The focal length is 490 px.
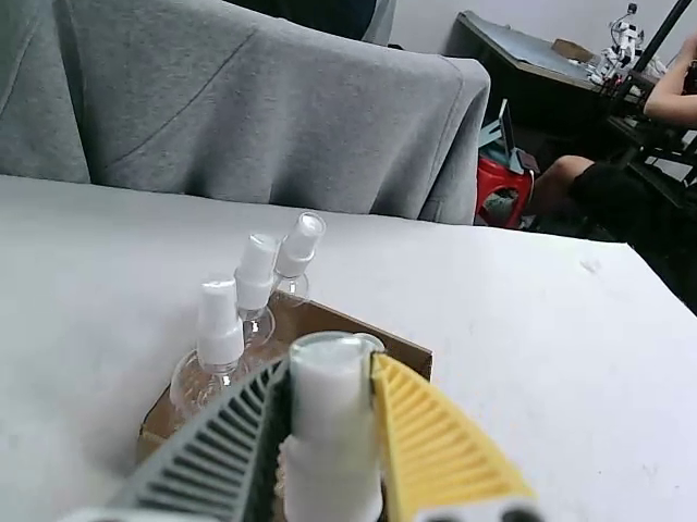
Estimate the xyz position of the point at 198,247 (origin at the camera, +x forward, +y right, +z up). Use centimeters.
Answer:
(45.4, -13.9, 1.6)

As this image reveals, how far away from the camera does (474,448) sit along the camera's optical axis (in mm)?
91

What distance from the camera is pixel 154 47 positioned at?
0.431 metres

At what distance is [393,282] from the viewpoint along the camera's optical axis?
1.577 feet

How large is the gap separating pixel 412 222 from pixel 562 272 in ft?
0.589

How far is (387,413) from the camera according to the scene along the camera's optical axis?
0.327ft

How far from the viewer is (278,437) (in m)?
0.102

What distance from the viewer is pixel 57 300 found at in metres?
0.373

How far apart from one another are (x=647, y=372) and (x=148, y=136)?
0.534 metres

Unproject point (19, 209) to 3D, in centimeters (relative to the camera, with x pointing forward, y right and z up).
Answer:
(43.3, -29.0, 4.9)

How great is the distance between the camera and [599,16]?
220.2 centimetres

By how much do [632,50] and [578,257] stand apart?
63.86 inches

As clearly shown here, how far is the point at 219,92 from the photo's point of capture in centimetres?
46.4

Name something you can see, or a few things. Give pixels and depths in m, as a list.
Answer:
- grey cloth-covered chair (251, 97): 0.471 m

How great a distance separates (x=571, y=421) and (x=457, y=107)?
1.084 feet

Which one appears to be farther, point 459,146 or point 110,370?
point 459,146

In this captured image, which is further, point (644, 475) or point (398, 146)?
point (398, 146)

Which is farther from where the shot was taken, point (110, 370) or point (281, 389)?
point (110, 370)
